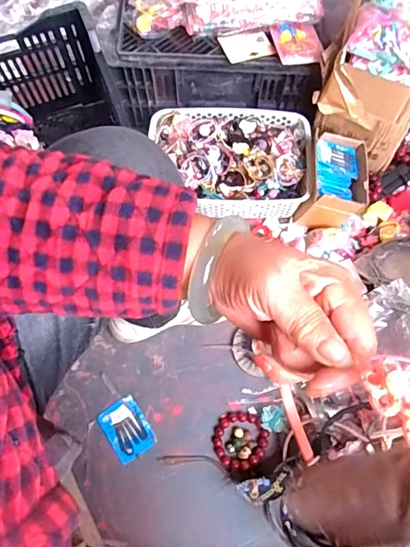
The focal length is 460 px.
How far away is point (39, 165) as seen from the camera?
0.299 meters

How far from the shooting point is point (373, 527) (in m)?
0.244

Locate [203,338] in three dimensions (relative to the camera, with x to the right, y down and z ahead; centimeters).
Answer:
(-0.3, 11.1, 80.7)

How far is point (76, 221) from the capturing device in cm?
28.9

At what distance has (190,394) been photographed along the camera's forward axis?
2.585ft

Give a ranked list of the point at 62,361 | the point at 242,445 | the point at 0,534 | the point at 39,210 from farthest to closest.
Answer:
the point at 242,445, the point at 62,361, the point at 39,210, the point at 0,534

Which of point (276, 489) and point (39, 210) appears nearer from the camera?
point (39, 210)

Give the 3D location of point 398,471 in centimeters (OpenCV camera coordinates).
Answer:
(10.1, 10.3, 24.6)

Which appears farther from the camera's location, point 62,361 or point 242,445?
point 242,445

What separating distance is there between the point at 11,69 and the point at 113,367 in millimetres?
578

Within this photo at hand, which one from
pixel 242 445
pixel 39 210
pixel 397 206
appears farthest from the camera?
pixel 397 206

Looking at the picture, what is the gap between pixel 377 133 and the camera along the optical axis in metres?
0.758

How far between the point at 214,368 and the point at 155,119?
469 mm

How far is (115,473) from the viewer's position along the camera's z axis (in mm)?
745

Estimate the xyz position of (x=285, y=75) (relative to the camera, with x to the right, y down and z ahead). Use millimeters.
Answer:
(145, -357, 799)

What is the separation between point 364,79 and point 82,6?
1.561 feet

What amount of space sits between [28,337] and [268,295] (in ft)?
0.825

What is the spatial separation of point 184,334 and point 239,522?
0.294 m

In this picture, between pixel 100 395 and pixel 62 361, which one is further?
pixel 100 395

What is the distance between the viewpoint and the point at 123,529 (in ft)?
2.339

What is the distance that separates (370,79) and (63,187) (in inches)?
22.42

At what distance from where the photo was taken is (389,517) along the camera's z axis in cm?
24.1

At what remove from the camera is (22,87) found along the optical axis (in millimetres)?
881
